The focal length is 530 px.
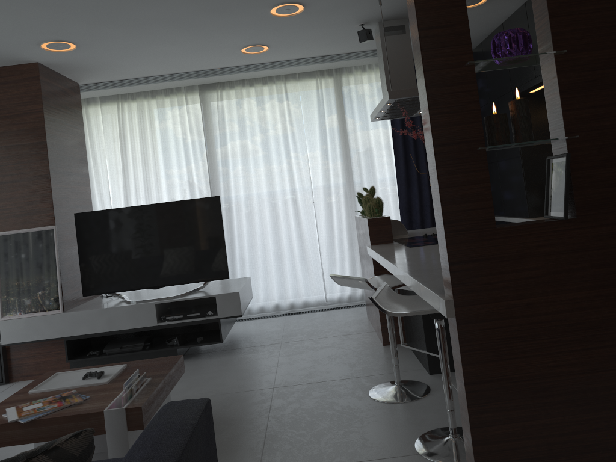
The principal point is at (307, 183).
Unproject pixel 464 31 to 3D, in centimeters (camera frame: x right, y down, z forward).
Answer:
(53, -52, 182)

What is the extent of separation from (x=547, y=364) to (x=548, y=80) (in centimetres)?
97

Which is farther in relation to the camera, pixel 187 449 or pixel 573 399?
pixel 573 399

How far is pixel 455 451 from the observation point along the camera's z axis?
7.41ft

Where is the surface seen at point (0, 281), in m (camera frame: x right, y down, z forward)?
(-2.46, 0.79, 4.26)

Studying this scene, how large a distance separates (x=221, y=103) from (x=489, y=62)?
431 cm

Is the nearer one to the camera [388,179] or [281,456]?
[281,456]

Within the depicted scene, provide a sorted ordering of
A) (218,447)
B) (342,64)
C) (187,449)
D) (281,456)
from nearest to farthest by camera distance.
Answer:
(187,449), (281,456), (218,447), (342,64)

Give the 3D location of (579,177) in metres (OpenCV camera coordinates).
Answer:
(0.92, -0.02, 1.80)

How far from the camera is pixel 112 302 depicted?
4509 mm

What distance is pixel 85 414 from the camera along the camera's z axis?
233 cm

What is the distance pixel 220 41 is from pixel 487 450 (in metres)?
3.59

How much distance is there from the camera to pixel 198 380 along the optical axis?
3.72m

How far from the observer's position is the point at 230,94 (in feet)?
19.3

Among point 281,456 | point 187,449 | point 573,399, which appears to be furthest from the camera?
point 281,456

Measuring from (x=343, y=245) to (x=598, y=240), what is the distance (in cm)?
405

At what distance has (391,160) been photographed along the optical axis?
18.9 feet

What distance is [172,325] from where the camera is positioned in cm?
423

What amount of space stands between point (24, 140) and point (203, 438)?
3482 millimetres

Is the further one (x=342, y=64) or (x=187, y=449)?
(x=342, y=64)

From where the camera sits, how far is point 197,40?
4289 mm

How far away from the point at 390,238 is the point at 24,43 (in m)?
3.06

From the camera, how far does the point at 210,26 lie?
13.2 feet
